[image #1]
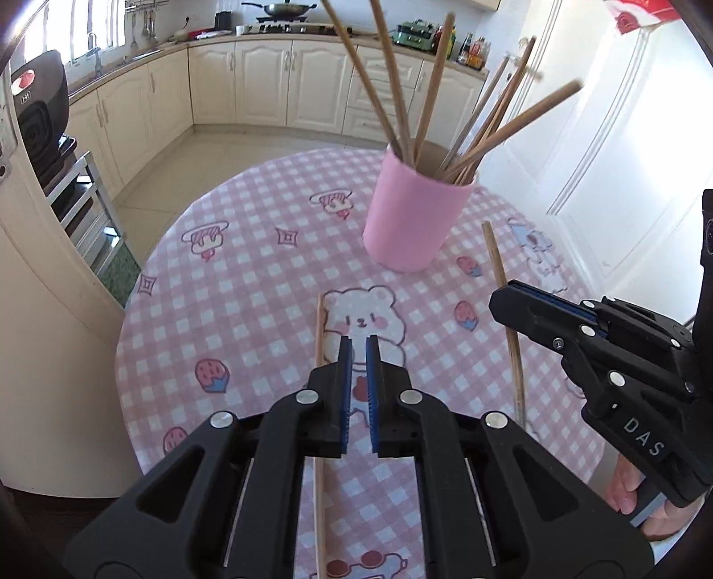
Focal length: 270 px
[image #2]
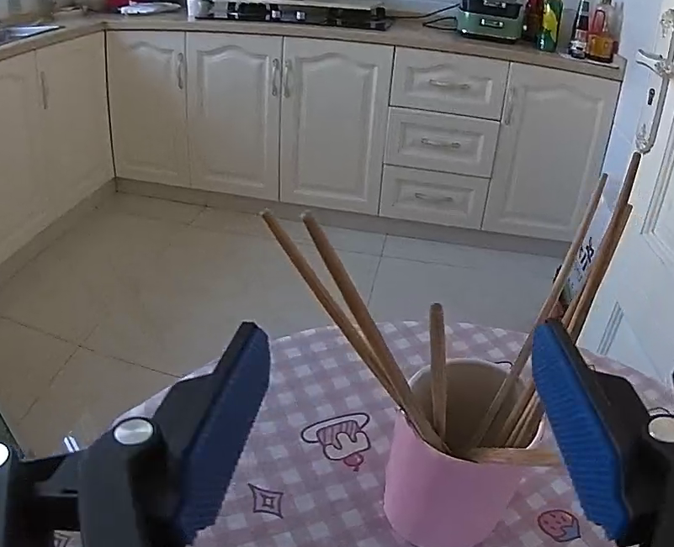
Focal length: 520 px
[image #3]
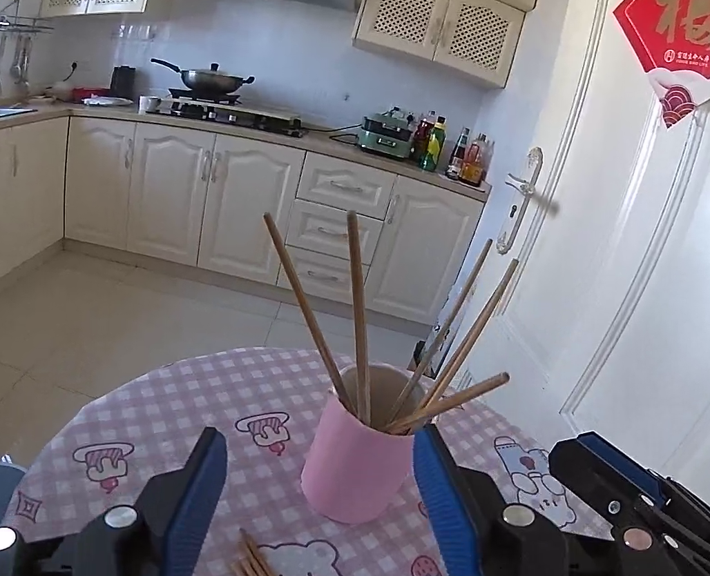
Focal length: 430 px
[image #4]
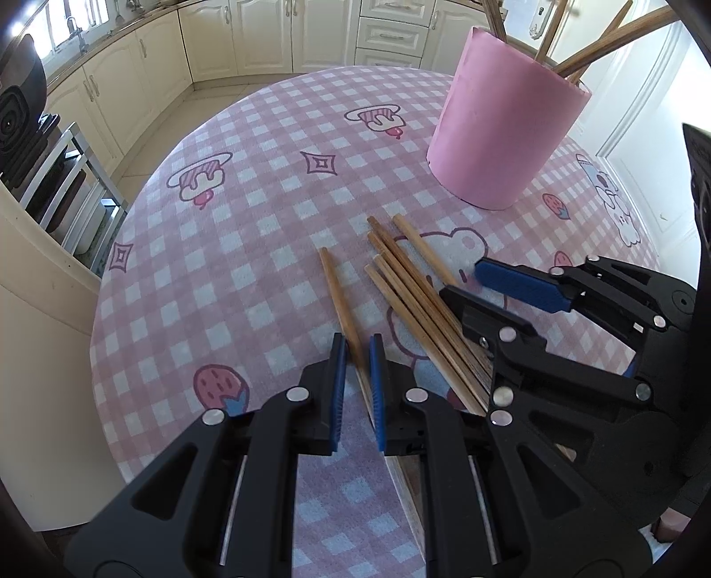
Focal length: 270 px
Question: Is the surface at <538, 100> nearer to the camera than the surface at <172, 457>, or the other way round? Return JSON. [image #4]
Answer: {"estimate": "surface at <172, 457>"}

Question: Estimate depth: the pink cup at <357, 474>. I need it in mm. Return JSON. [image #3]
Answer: {"estimate_mm": 278}

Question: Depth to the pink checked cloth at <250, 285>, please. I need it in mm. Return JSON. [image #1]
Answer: {"estimate_mm": 230}

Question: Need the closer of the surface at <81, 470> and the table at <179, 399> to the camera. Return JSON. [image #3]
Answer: {"estimate": "surface at <81, 470>"}

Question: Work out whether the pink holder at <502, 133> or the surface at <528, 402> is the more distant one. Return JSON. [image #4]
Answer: {"estimate": "pink holder at <502, 133>"}

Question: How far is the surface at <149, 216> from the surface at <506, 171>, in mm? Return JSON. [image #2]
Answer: {"estimate_mm": 1428}

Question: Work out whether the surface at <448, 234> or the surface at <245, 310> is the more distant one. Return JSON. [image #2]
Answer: {"estimate": "surface at <448, 234>"}

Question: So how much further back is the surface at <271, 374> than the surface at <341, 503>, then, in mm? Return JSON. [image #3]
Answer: {"estimate_mm": 152}

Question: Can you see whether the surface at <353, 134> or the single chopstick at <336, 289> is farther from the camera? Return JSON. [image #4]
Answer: {"estimate": "surface at <353, 134>"}

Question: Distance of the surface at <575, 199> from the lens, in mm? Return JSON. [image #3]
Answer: {"estimate_mm": 701}

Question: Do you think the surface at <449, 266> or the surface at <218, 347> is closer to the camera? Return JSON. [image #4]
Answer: {"estimate": "surface at <218, 347>"}

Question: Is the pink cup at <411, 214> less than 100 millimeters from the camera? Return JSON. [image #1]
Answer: {"estimate": false}

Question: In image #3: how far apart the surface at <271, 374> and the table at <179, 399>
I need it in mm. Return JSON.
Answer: {"estimate_mm": 107}

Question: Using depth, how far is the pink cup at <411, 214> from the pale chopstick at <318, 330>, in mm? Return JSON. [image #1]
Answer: {"estimate_mm": 119}

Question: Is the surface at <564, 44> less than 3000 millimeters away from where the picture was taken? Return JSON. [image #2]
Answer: {"estimate": true}

